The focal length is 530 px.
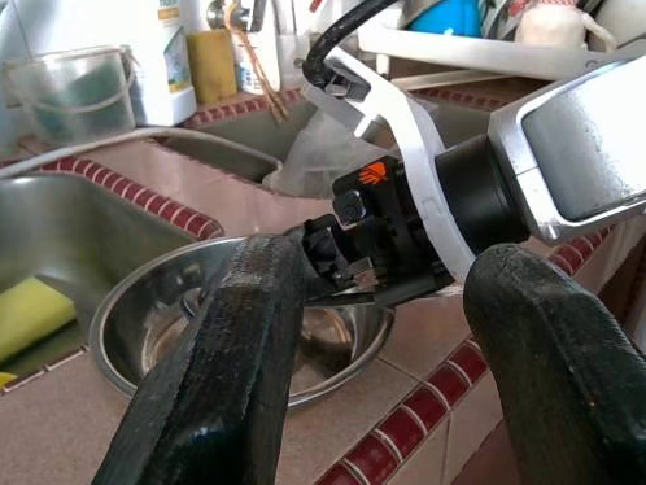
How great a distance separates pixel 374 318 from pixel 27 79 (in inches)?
16.92

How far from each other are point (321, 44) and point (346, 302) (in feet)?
0.34

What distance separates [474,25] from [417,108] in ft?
2.24

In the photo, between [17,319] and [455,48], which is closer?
[17,319]

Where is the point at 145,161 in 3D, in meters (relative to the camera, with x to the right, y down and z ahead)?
(-0.175, -0.081, 0.523)

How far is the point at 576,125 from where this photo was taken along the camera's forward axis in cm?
17.7

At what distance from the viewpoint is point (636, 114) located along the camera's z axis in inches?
6.65

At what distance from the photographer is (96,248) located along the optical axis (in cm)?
54.1

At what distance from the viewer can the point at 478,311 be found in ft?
0.34

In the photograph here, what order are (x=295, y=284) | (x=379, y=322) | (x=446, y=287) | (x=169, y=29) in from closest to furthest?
1. (x=295, y=284)
2. (x=446, y=287)
3. (x=379, y=322)
4. (x=169, y=29)

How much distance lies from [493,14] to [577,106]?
67.8 centimetres

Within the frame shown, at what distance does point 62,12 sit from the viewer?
58.4cm

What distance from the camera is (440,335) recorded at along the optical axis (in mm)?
271

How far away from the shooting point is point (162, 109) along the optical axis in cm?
60.5

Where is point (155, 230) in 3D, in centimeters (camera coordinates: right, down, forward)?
(-14.1, -1.1, 44.5)

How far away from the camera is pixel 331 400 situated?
23.7cm

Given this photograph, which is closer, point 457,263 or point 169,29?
point 457,263

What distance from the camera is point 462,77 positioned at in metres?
0.75

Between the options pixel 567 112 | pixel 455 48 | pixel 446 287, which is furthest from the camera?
pixel 455 48

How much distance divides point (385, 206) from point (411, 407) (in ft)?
0.31

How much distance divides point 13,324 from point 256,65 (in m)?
0.44

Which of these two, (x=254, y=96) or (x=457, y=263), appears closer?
(x=457, y=263)

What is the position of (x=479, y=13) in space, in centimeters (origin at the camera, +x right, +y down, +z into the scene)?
(24.5, -36.0, 79.3)
